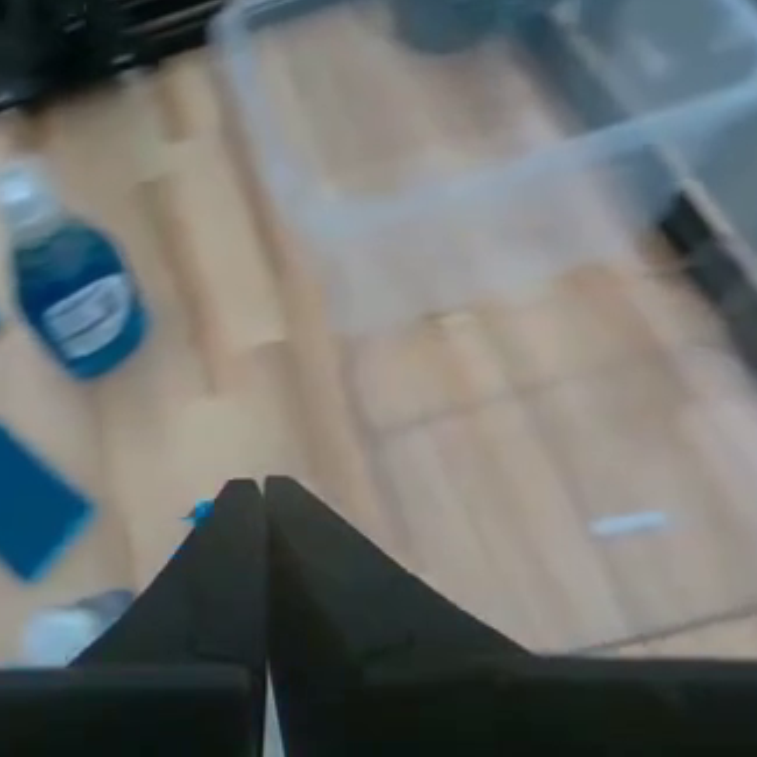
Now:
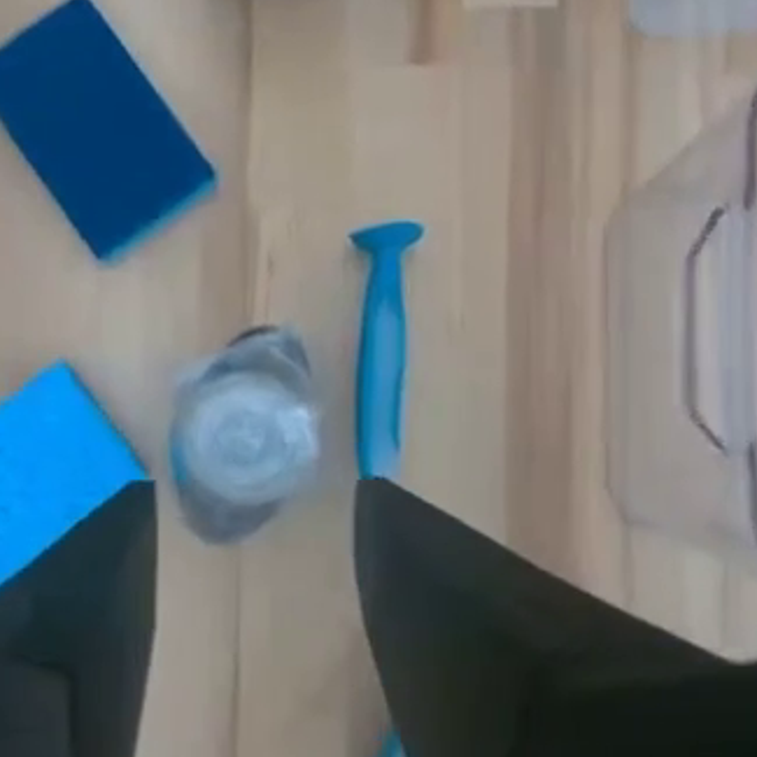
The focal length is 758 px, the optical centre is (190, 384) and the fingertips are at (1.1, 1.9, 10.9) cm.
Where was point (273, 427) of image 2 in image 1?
[74, 630]
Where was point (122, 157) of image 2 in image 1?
[29, 509]
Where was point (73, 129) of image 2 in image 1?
out of view
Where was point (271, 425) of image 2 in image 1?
[74, 629]
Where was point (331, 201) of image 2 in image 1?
[173, 498]
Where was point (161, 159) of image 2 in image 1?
[54, 503]
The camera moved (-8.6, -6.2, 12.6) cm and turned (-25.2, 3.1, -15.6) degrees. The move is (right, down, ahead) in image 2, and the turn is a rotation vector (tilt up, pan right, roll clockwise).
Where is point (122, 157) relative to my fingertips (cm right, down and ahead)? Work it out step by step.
In image 1: (29, 509)
Lens distortion: small
With the camera's turn undone = (29, 509) rotated by (25.2, -3.1, 15.6) degrees = (-4, 115)
Parallax in x = -4 - 122 = -126 px
Pixels from centre = -4 - 190 = -194 px
Depth = (focal length * move right - pixels from centre * move ahead) / parallax = (758 * (-8.6) - (-194) * 12.6) / (-126) = (-6518.8 - (-2444.4)) / (-126) = -4074.4 / (-126) = 32.3 cm
Right of the camera = (x - centre x) * depth / focal length = (122 - 190) * 32.3 / 758 = -2.9 cm
Down from the camera = (y - centre y) * depth / focal length = (157 - 384) * 32.3 / 758 = -9.7 cm
From the fingertips = (right, down, depth) - fingertips = (-2.9, -9.7, 32.3) - (1.1, 1.9, 10.9) = (-4.0, -11.6, 21.4) cm
Between the fingers? no
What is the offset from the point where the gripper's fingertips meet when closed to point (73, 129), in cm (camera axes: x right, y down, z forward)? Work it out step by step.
In image 1: out of view, so can't triangulate
Estimated depth ≈ 32.7 cm
Right of the camera = (x - centre x) * depth / focal length = (73 - 190) * 32.7 / 758 = -5.0 cm
Down from the camera = (y - centre y) * depth / focal length = (129 - 384) * 32.7 / 758 = -11.0 cm
From the fingertips = (right, down, depth) - fingertips = (-5.0, -11.0, 32.7) - (1.1, 1.9, 10.9) = (-6.1, -12.9, 21.8) cm
Between the fingers? no
